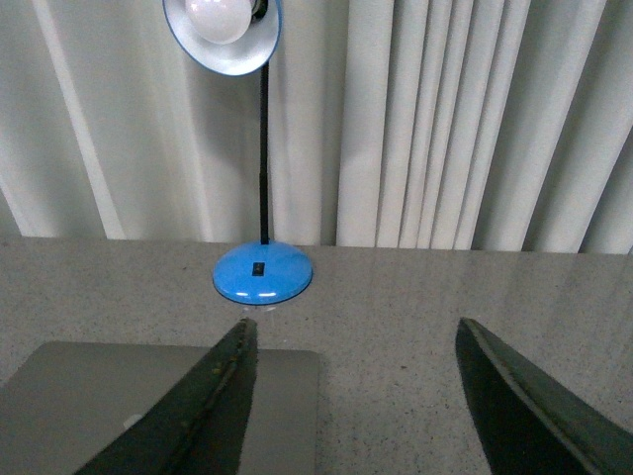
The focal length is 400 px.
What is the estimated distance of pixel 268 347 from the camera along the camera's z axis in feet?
1.448

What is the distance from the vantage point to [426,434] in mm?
353

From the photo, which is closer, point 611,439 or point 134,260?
point 611,439

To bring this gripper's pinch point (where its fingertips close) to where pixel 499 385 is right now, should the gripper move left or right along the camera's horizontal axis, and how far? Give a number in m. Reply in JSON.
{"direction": "right", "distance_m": 0.029}

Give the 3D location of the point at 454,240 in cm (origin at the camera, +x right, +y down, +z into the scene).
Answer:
(21.9, -0.2, 62.6)

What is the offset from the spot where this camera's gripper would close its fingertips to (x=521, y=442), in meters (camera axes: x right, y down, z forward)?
(0.030, 0.015, -0.028)

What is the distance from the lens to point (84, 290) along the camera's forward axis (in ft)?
1.728

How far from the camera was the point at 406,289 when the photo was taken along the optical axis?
0.536m

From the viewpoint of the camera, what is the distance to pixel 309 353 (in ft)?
1.398

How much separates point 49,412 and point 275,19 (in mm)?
429

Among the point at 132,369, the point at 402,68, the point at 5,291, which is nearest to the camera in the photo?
the point at 132,369

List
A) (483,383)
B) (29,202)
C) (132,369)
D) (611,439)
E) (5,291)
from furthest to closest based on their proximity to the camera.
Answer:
(29,202) > (5,291) > (132,369) > (483,383) > (611,439)

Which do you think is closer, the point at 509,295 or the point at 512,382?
the point at 512,382

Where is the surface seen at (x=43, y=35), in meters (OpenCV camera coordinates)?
(-0.353, -0.267, 0.502)

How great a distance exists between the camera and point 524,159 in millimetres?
556

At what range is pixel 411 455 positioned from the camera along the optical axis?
1.101 feet

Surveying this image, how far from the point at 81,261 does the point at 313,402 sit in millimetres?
425

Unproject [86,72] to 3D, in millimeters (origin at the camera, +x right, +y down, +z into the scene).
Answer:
(-297, -219, 503)

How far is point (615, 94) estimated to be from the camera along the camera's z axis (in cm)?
49.2

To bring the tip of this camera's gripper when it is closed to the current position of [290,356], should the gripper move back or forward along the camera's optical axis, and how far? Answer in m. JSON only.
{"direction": "forward", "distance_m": 0.320}

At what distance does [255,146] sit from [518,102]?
0.378 metres

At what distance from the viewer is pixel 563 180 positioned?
582 mm

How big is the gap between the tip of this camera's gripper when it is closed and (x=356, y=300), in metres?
0.421

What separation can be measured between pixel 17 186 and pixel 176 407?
0.691m

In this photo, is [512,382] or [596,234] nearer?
[512,382]

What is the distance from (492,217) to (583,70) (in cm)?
23.0

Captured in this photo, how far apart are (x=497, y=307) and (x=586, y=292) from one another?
0.141m
